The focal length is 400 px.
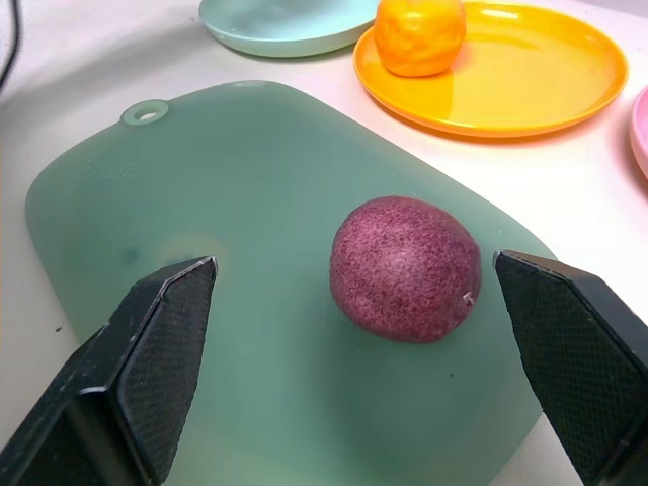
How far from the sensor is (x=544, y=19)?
34.1 cm

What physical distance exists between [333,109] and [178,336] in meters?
0.257

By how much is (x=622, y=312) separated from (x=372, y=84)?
280 millimetres

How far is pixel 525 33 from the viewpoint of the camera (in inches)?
13.60

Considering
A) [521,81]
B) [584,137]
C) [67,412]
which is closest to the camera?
[67,412]

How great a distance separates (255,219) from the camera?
0.761ft

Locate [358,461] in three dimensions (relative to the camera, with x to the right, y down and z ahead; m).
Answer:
(0.015, 0.081, 0.147)

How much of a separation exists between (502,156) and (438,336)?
157 mm

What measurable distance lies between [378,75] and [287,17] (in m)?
0.162

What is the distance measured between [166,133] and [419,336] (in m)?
0.239

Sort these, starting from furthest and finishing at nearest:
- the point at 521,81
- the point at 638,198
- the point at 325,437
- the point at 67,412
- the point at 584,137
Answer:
the point at 521,81 > the point at 584,137 > the point at 638,198 > the point at 325,437 > the point at 67,412

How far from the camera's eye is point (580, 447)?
6.9 cm

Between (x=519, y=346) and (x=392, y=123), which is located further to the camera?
(x=392, y=123)

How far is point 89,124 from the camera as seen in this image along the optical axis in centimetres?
31.9

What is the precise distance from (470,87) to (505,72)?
38mm

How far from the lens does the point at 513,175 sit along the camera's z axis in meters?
0.246

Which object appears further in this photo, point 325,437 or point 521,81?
point 521,81

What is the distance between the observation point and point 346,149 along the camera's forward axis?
269 mm

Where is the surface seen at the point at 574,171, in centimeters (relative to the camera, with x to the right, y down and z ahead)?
(15.8, -4.3, 24.4)

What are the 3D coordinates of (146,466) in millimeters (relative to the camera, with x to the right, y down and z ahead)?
(-27, 36, 63)

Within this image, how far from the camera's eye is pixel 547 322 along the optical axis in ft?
0.256

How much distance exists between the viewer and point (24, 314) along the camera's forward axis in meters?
0.205
